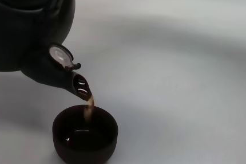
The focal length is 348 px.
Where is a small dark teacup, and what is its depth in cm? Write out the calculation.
Pixel: (84, 136)
Edges: (54, 146), (117, 126)
Size in the image = sqrt((117 - 54)^2 + (146 - 126)^2) = 66 px
Real size ≈ 5.2 cm
Distance from the camera = focal length * real size / size in the image = 348 * 5.2 / 66 = 27.4 cm
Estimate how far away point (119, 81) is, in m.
0.373
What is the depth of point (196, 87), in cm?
36.2
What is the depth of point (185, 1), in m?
0.540
